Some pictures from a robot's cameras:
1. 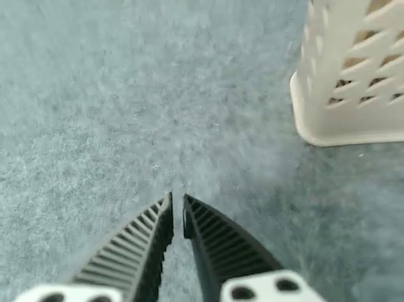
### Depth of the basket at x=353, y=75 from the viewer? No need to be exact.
15cm

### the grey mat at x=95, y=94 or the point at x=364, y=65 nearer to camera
The point at x=364, y=65

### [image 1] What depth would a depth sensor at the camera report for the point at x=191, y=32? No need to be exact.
29cm

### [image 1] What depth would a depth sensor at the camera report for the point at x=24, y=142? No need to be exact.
27cm

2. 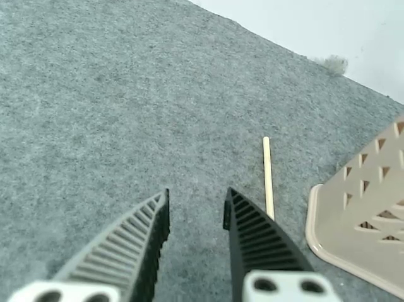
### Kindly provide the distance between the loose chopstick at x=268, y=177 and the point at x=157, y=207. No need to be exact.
15cm

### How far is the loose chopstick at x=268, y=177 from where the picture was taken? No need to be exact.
25cm

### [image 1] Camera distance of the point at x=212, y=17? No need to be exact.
29cm

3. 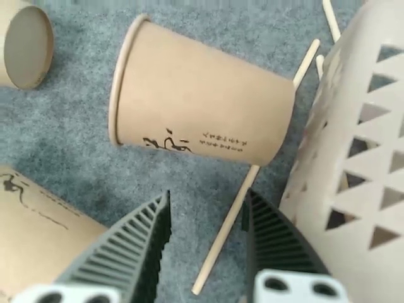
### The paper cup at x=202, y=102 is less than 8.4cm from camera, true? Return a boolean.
False

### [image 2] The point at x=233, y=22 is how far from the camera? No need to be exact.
39cm

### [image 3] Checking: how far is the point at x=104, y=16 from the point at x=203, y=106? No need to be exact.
14cm

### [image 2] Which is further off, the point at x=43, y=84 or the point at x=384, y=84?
The point at x=384, y=84

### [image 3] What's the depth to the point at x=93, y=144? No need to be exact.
19cm

